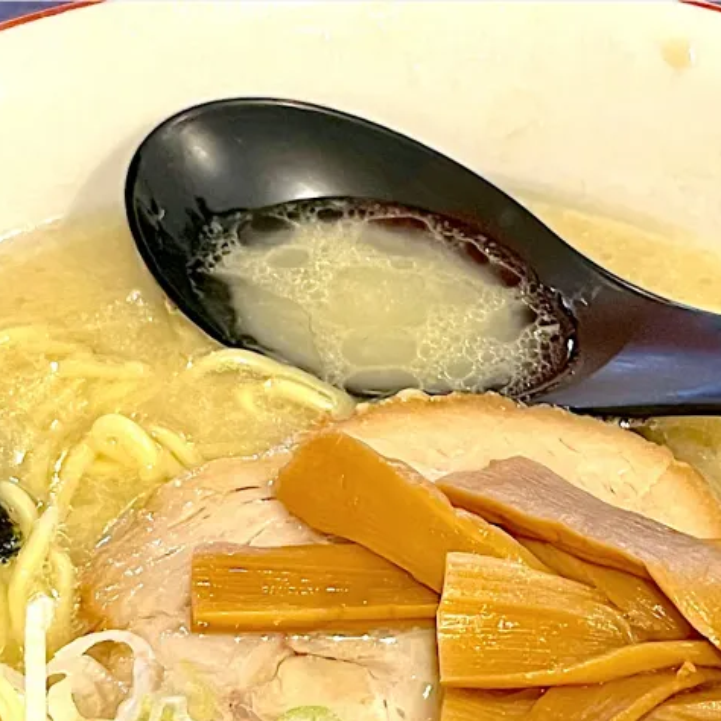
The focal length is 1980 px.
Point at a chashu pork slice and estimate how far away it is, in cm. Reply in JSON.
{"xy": [365, 659], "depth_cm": 24.7}
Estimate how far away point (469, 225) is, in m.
0.298
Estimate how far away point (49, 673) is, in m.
0.245
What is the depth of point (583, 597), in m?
0.234
